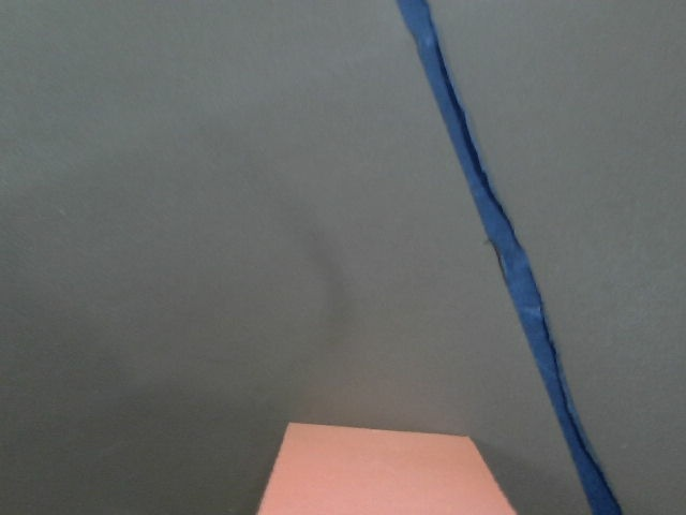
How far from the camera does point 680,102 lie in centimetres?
16.7

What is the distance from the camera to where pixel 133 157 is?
166 mm

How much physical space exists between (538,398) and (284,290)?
93 millimetres

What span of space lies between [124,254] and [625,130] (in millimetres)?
173

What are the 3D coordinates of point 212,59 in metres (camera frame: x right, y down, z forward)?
(-0.043, -0.067, 0.165)

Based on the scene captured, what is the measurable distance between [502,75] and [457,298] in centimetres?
7.6

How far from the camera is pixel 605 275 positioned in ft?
0.552

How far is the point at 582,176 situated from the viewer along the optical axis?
16.7 centimetres

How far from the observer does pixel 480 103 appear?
166mm

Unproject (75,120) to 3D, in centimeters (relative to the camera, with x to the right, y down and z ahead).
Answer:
(-8.9, -4.6, 16.5)

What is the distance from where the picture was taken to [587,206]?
0.168 meters

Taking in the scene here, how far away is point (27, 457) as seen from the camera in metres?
0.168

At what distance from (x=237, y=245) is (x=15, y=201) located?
7.5 cm

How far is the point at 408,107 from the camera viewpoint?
0.166 m

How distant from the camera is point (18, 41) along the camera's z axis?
0.164 metres

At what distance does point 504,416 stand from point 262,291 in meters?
0.092

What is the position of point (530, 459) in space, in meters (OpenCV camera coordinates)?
(0.063, 0.068, 0.169)

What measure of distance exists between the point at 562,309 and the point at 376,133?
3.39 inches
